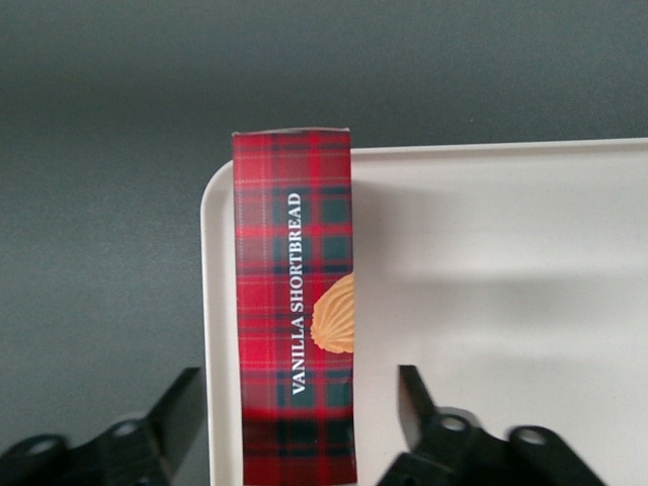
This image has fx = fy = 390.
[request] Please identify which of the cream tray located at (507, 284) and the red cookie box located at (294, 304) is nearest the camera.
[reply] The red cookie box.
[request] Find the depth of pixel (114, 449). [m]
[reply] 0.099 m.
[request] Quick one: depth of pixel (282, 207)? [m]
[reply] 0.125 m.
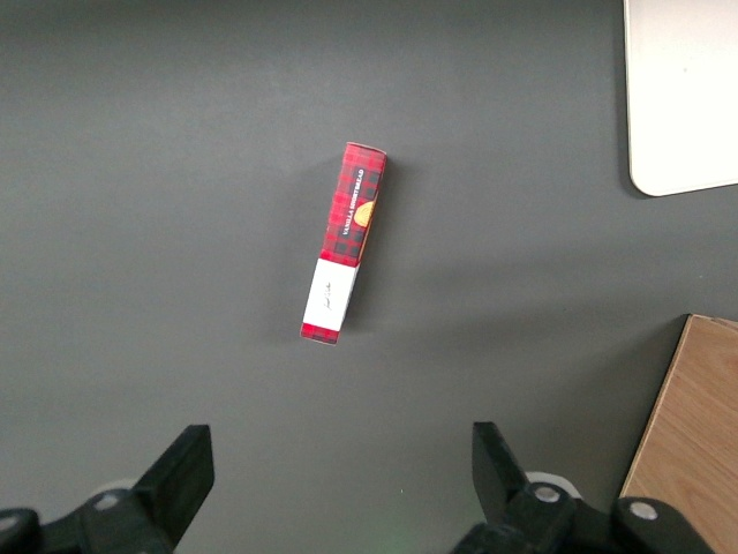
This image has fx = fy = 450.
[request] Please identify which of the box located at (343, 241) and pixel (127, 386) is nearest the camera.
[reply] The box located at (343, 241).
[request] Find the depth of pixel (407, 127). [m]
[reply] 0.527 m.
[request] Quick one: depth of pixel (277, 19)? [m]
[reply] 0.503 m.
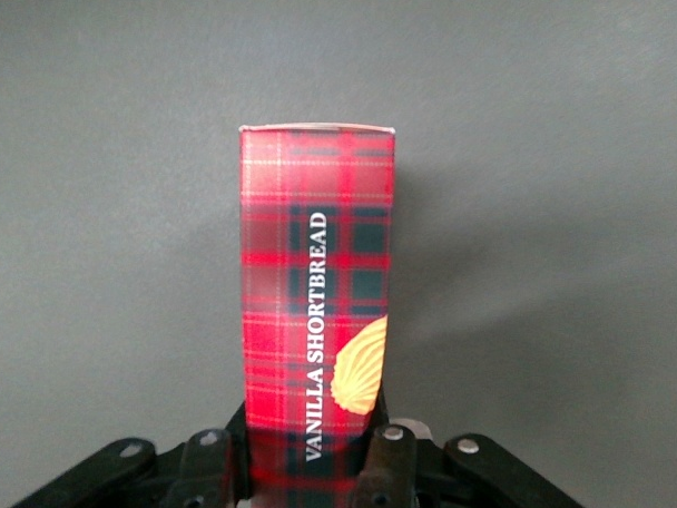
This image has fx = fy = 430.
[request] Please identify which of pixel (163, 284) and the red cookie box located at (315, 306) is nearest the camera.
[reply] The red cookie box located at (315, 306).
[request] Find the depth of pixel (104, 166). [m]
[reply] 0.221 m.
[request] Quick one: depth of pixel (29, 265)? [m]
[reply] 0.229 m.
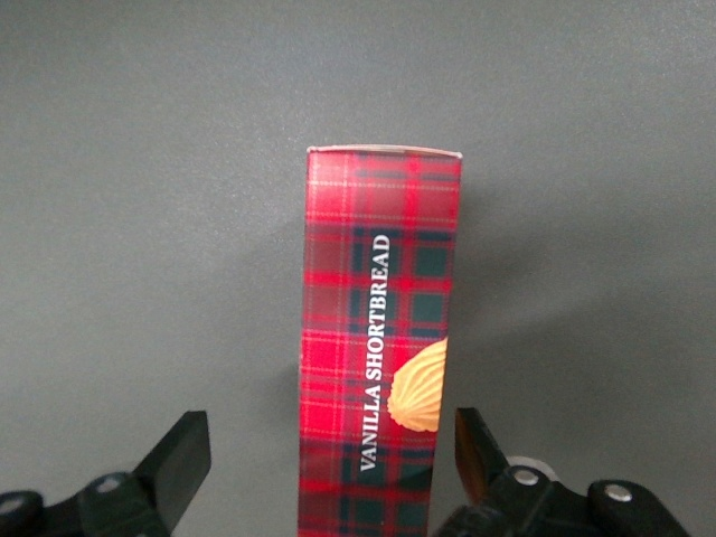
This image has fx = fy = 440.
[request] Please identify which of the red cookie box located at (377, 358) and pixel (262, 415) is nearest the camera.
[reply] The red cookie box located at (377, 358).
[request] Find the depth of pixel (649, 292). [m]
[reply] 0.207 m.
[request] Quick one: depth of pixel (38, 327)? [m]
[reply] 0.235 m.
